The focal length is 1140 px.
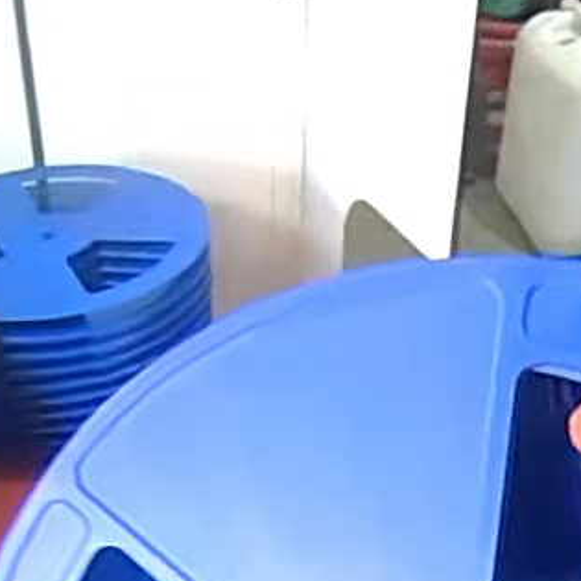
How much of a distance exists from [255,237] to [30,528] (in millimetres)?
1229

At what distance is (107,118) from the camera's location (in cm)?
140.9

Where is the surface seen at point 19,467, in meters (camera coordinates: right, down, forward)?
(-0.266, 0.173, 1.088)

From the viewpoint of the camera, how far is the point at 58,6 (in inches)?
50.91

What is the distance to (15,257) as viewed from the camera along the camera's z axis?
1.118m

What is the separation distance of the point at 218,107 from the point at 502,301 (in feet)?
3.719

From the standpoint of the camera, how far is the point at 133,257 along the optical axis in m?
1.127

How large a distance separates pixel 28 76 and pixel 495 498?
109.0 cm

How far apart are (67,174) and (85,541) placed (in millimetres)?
937

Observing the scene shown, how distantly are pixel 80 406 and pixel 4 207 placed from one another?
26.5 centimetres

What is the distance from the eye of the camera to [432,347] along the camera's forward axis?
1.195 ft

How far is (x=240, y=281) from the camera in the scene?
1.652 m

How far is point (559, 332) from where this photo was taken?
0.345 metres

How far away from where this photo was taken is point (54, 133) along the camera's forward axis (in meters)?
1.391

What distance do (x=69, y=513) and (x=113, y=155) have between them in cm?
111.0

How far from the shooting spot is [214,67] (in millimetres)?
1410

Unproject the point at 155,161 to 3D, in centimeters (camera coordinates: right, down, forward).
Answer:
(-17.2, -16.3, 145.7)

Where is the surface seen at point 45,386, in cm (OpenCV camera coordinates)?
(-22.9, 8.9, 104.2)
